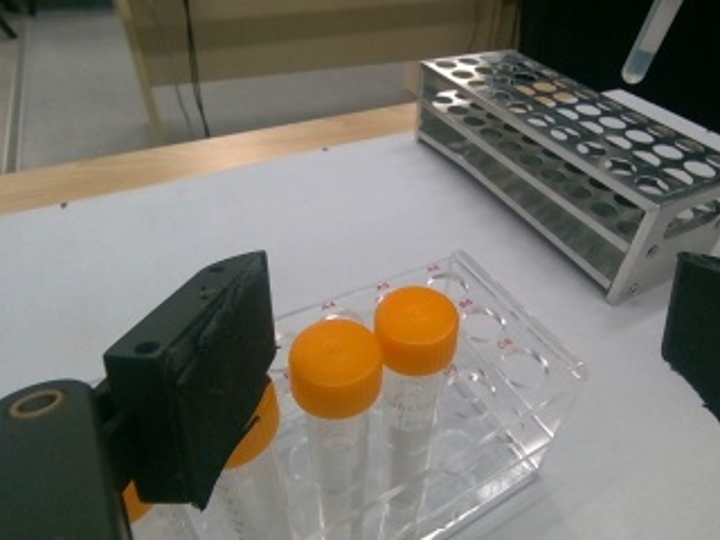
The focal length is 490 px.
Question: 4 cm of clearance, enough for the orange cap at column 417, row 313? (Y/N)
Answer: Y

Question: What is the depth value of the orange-capped tube at column 334, row 354 (centimeters)? Tell me briefly.
Answer: About 10.6 cm from the camera.

